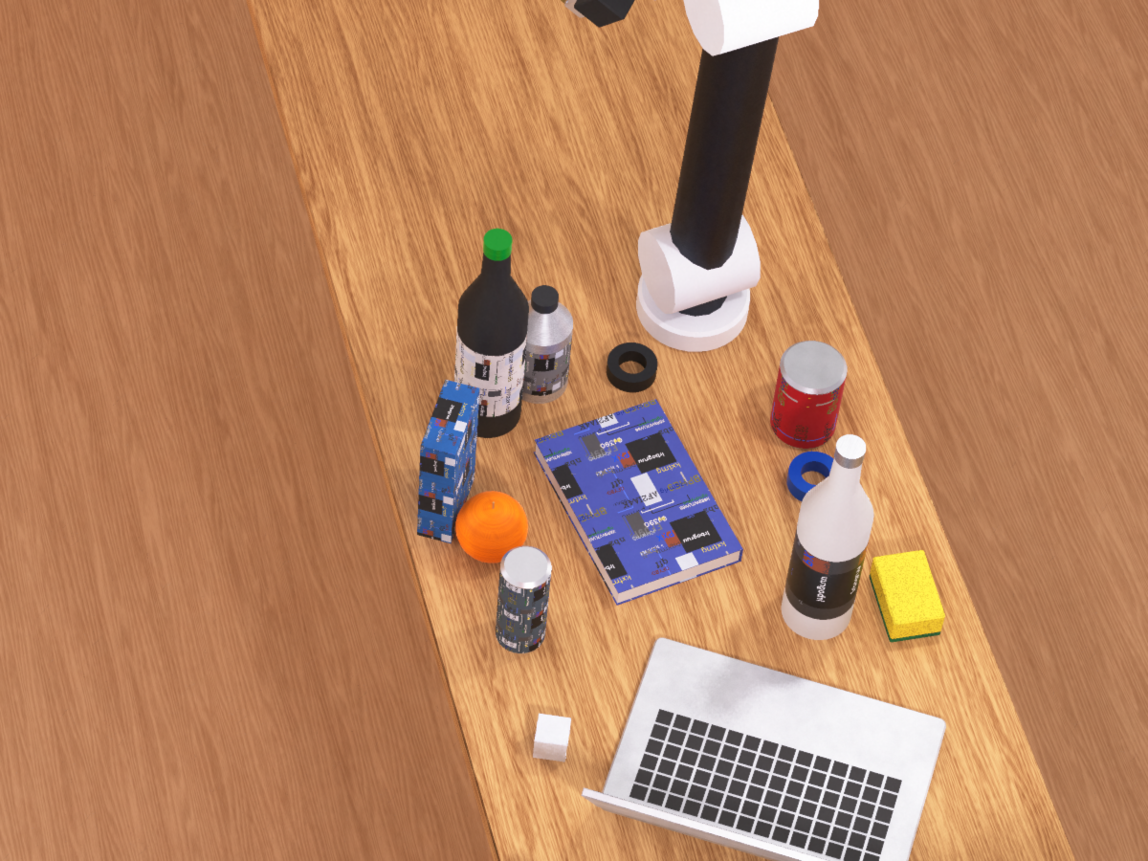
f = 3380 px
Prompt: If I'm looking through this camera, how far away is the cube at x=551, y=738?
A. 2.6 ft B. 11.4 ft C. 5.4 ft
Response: B

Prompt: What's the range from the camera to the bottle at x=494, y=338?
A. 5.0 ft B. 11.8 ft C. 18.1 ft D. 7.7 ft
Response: B

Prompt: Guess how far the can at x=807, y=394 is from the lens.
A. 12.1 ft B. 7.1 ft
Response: A

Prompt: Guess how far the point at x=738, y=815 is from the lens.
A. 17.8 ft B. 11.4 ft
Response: B

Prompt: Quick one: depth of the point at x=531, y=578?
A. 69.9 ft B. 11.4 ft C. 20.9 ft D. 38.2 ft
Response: B

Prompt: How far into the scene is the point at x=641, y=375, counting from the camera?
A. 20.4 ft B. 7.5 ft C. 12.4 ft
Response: C

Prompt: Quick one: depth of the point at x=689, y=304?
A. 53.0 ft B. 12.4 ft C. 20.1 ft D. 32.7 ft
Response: B

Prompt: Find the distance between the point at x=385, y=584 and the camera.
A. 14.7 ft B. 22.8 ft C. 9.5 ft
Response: A

